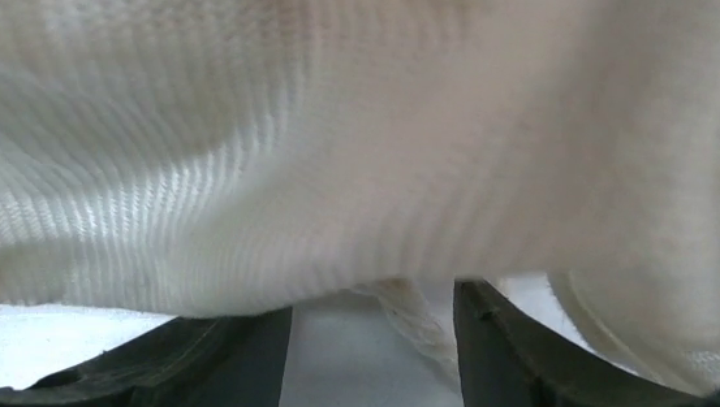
(1) How much distance separates the camera from the surface at column 564, row 328?
Solution: 16.5cm, roughly.
(2) Tell me: the surface at column 289, row 384 or the surface at column 233, row 315, which is nearer the camera?
Solution: I'd say the surface at column 233, row 315.
(3) Note to self: check how much farther the surface at column 358, row 290 is from the camera than the surface at column 529, row 362.
Solution: About 7.7cm.
(4) From where this photo was taken, how far away is the surface at column 367, row 323?
Solution: Its depth is about 15.7cm.
(5) Estimate depth: the surface at column 192, row 368.
Solution: Around 8.0cm.
(6) Give an estimate of the distance between the surface at column 529, row 362 and the surface at column 192, row 368.
Solution: The distance is about 4.9cm.
(7) Not the pixel distance, the real one: how far is the surface at column 289, row 384 from the surface at column 564, row 328?
Solution: ~8.2cm
(8) What's the distance between the surface at column 233, row 315 and the surface at column 358, row 290?
Solution: Best guess: 5.6cm.
